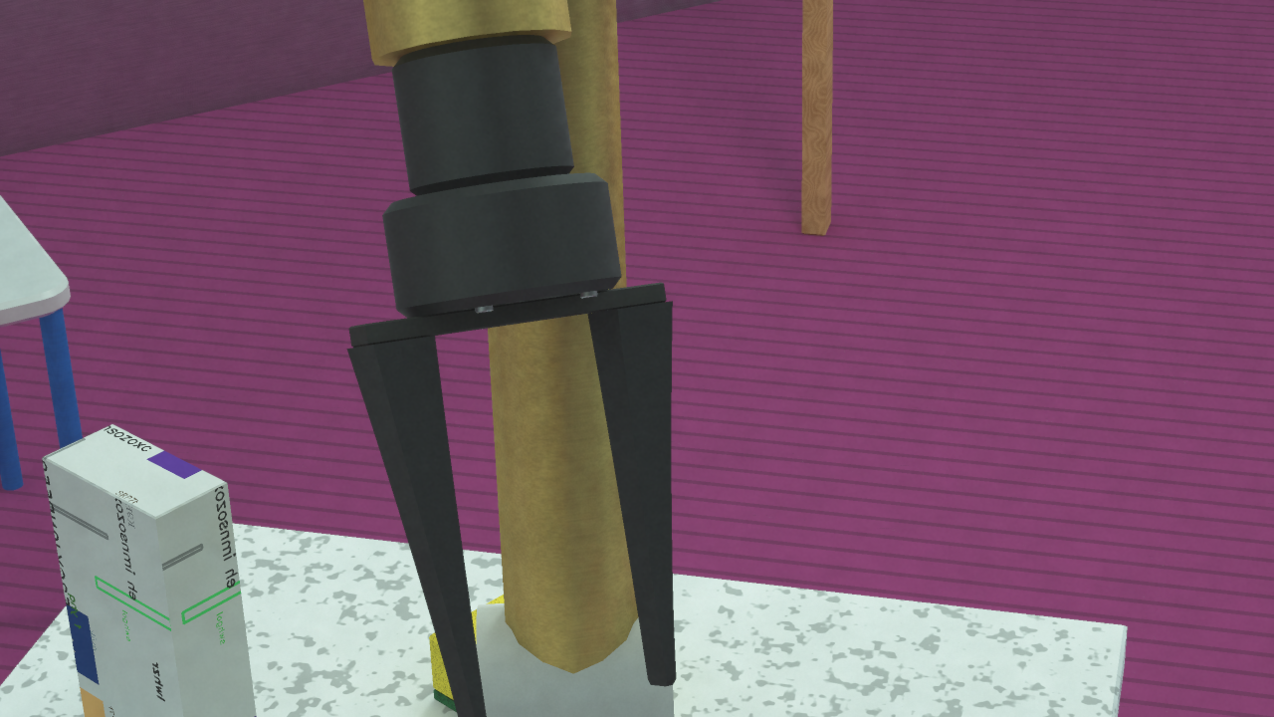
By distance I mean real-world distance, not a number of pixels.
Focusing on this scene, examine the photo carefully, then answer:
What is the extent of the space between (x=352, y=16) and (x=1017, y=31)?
129.1 centimetres

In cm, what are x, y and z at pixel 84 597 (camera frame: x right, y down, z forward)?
(-27.6, 11.9, 121.3)

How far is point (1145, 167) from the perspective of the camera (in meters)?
4.152

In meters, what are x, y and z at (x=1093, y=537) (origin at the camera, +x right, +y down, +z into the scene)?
(0.585, 0.229, 3.120)

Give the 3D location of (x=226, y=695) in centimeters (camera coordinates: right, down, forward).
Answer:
(-20.4, 16.7, 120.7)

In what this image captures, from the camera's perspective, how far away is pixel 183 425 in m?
3.449

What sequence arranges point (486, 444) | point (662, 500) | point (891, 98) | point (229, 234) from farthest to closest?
1. point (891, 98)
2. point (229, 234)
3. point (486, 444)
4. point (662, 500)

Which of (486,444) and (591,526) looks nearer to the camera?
(591,526)

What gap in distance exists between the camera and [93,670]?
1.236 metres

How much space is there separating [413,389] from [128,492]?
20.33 inches

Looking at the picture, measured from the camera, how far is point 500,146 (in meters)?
0.678

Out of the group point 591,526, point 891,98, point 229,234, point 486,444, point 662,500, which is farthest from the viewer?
point 891,98

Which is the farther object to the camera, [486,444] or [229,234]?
[229,234]

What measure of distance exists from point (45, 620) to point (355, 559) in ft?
5.660

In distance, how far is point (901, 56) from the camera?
465.2 centimetres

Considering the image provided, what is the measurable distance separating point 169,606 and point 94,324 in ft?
8.721

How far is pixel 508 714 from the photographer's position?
40.44 inches

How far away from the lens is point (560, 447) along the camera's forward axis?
990mm

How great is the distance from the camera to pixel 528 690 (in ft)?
3.371

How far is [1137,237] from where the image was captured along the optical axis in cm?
390.8

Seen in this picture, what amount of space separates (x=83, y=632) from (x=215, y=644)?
83 mm

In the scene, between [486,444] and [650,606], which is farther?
[486,444]

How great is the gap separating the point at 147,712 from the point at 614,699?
30.0 cm
